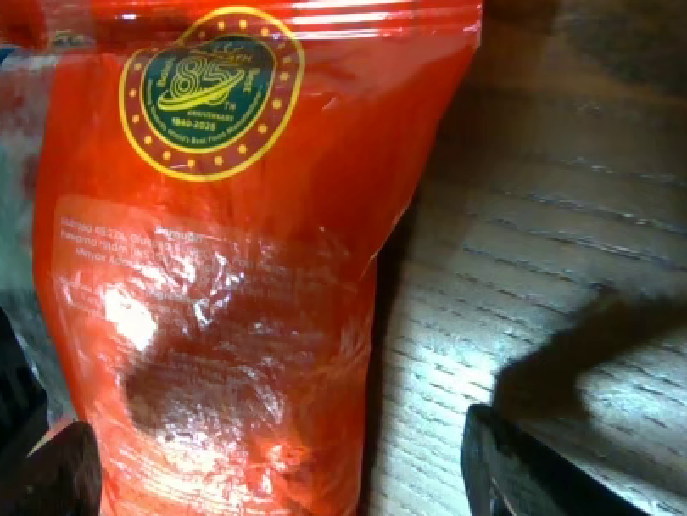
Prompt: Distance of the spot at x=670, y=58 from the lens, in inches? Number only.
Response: 2.9

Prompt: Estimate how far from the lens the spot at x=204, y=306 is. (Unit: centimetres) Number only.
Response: 9.1

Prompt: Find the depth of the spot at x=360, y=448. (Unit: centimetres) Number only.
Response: 11.0

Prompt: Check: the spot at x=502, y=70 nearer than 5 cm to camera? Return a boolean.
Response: false

